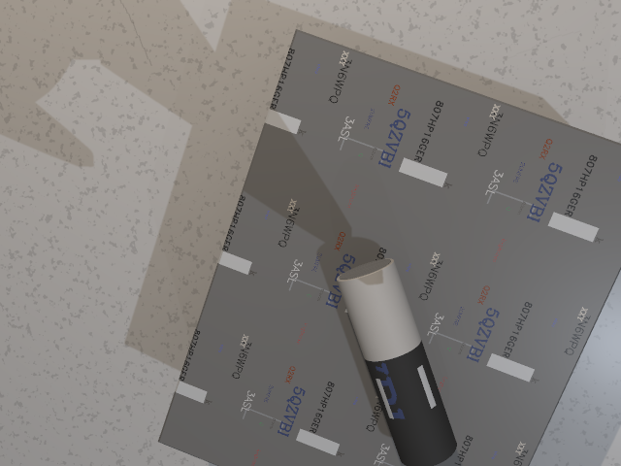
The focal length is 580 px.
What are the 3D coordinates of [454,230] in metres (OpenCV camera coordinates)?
(0.051, -0.001, 0.204)

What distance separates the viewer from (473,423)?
0.214 metres

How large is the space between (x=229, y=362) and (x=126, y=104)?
135 mm

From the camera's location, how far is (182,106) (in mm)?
271

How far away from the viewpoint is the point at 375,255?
0.209 m

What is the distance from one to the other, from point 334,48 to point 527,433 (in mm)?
155

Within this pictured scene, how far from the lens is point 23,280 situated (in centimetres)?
29.3

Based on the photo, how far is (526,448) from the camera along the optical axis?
0.213m

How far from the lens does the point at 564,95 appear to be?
25.1 centimetres

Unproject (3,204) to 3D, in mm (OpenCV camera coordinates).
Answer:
(-153, -14, 289)

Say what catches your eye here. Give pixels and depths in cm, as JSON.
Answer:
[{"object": "box", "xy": [462, 241], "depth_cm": 20.5}, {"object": "battery", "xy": [398, 363], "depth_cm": 19.2}]

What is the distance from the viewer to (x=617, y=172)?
19.5 cm

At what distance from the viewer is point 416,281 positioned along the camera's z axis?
20.9 centimetres

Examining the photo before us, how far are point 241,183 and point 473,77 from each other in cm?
11.6

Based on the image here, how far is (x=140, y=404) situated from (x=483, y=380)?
176 mm
